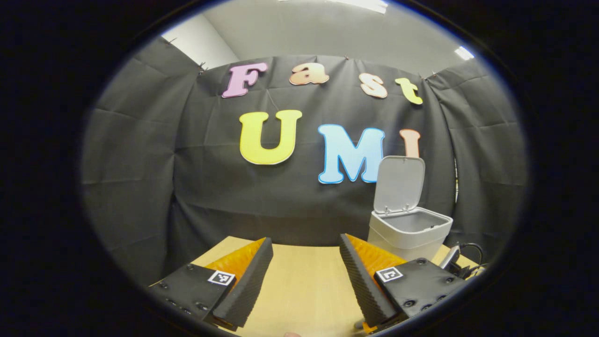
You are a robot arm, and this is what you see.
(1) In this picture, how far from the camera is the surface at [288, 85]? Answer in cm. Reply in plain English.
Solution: Roughly 73.1 cm from the viewpoint.
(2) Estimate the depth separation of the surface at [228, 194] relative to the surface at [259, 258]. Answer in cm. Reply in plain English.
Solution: Depth difference is 61.4 cm.
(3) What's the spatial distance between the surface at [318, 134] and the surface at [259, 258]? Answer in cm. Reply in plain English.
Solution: That's roughly 69.3 cm.
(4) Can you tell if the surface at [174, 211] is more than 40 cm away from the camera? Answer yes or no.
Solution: Yes.
